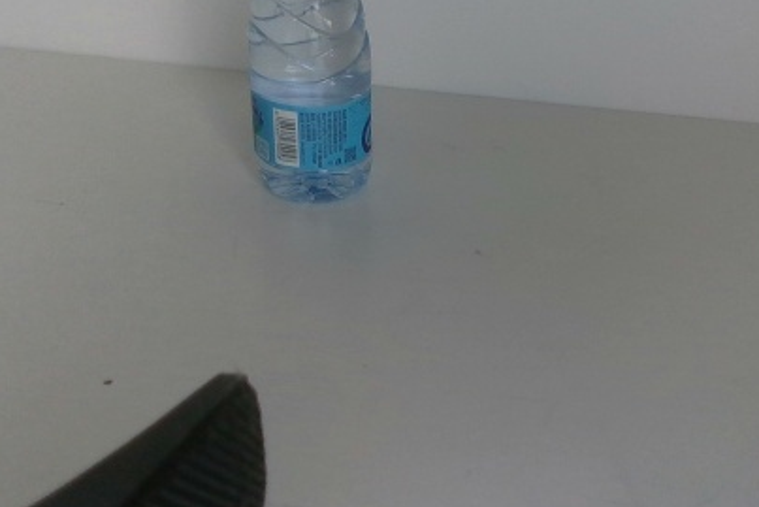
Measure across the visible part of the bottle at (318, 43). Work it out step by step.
Physical size: about 6.4 cm
Opposite edges: (249, 43), (368, 43)
Size in the image = 368 - 249 = 119 px
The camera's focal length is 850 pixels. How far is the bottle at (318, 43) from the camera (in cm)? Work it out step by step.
Depth = focal length * physical size / size in the image = 850 * 6.4 / 119 = 45.7 cm
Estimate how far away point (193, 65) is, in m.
0.665
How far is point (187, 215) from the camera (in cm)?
47.4
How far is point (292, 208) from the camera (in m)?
0.490
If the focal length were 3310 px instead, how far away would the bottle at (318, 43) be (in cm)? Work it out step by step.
Depth = focal length * physical size / size in the image = 3310 * 6.4 / 119 = 178.0 cm
